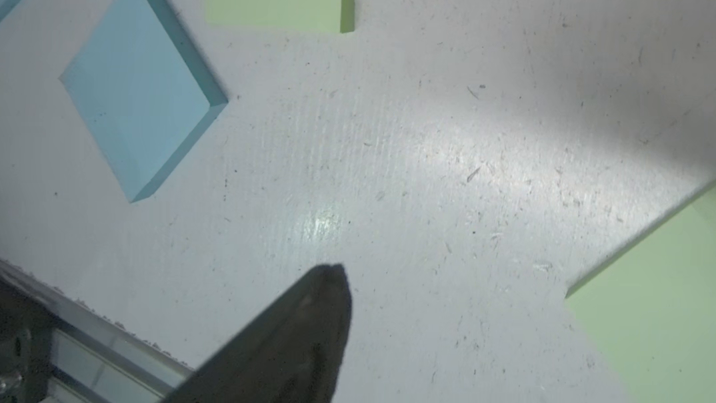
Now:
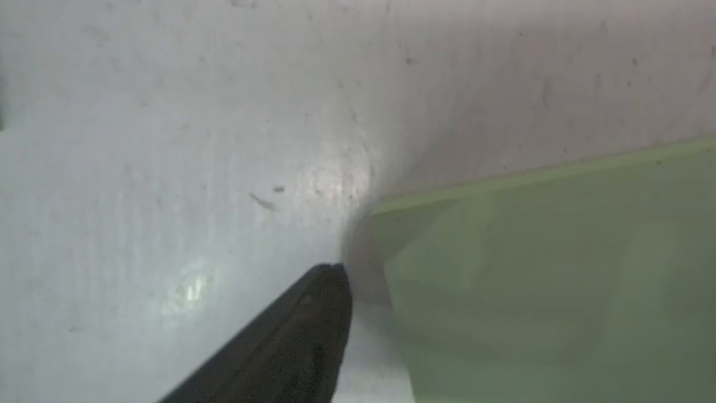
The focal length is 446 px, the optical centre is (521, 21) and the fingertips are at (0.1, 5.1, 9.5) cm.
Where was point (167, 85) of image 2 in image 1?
[436, 20]
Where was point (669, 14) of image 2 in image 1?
out of view
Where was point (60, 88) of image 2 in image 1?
[384, 13]
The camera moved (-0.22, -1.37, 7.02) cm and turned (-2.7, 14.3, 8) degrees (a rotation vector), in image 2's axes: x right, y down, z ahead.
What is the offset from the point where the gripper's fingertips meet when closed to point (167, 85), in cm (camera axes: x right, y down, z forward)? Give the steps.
Same point in image 1: (436, 20)
Lens distortion: small
With the camera's turn undone = (436, 20) rotated by (2.7, -14.3, -8) degrees = (312, 19)
Parallax in x = 312 - 167 = 145 px
Pixels from centre = 312 - 521 = -209 px
Depth = (focal length × move right - pixels from centre × move ahead) / parallax = (446 × (-0.22) - (-209) × 7.02) / 145 = (-98.12 - (-1467.18)) / 145 = 1369.06 / 145 = 9.4 cm
Right of the camera = (x - centre x) × depth / focal length = (167 - 521) × 9.4 / 446 = -7.5 cm
Down from the camera = (y - centre y) × depth / focal length = (85 - 21) × 9.4 / 446 = 1.3 cm
Offset = (right, down, depth) - fingertips = (-7.5, 1.3, 9.4) - (0.1, 5.1, 9.5) = (-7.6, -3.8, -0.1) cm
Is that point where the fingertips would close? no
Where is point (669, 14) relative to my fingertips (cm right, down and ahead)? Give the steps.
Same point in image 1: out of view, so can't triangulate
Estimated depth ≈ 9.1 cm
Right of the camera = (x - centre x) × depth / focal length = (669 - 521) × 9.1 / 446 = 3.0 cm
Down from the camera = (y - centre y) × depth / focal length = (14 - 21) × 9.1 / 446 = -0.1 cm
Offset = (right, down, depth) - fingertips = (3.0, -0.1, 9.1) - (0.1, 5.1, 9.5) = (2.9, -5.2, -0.4) cm
Is that point where the fingertips would close? no
